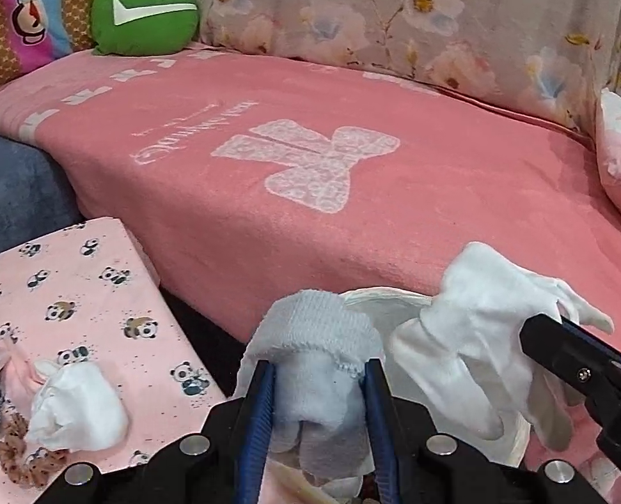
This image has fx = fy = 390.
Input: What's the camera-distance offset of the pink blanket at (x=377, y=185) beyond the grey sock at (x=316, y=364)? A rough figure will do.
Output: 407 mm.
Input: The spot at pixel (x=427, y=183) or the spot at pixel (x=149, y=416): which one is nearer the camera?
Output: The spot at pixel (x=149, y=416).
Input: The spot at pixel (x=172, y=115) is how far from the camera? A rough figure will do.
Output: 640 mm.
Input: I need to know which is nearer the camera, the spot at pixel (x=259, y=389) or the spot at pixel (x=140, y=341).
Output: The spot at pixel (x=259, y=389).
